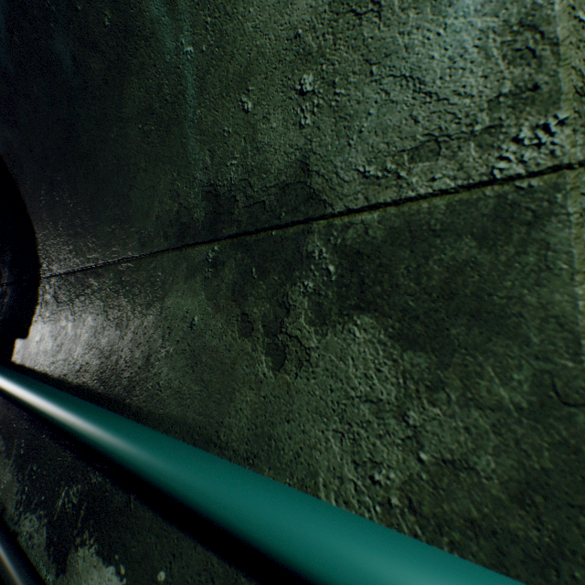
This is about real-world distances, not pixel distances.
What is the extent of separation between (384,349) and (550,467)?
0.27 metres

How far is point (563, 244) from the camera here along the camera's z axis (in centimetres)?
44

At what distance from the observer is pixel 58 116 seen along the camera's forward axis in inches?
61.0

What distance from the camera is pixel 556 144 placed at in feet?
1.52

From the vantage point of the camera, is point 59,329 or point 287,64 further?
point 59,329

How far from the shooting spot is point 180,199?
1.05 m

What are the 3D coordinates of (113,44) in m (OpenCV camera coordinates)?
(-0.71, -0.99, 1.17)

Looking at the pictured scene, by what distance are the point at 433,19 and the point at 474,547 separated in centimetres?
91

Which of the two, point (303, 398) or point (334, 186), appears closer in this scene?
point (303, 398)

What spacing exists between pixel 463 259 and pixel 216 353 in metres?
0.64

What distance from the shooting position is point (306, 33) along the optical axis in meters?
0.73

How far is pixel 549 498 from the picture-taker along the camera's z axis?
39cm

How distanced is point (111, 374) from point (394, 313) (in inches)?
42.6

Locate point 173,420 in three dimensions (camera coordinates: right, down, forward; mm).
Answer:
(-346, 372, 848)

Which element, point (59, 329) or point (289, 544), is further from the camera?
point (59, 329)

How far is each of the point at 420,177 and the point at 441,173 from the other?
0.13 ft

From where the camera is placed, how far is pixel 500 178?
1.64ft

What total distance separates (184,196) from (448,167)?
838 mm

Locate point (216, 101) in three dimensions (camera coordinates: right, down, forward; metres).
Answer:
(-0.24, -0.60, 0.93)

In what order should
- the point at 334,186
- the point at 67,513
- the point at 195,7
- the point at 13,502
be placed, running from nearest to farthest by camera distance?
the point at 334,186 < the point at 195,7 < the point at 67,513 < the point at 13,502

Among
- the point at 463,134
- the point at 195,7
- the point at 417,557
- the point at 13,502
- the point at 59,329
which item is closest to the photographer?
the point at 417,557

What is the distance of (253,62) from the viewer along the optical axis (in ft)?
2.72

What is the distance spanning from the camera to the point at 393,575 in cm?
37
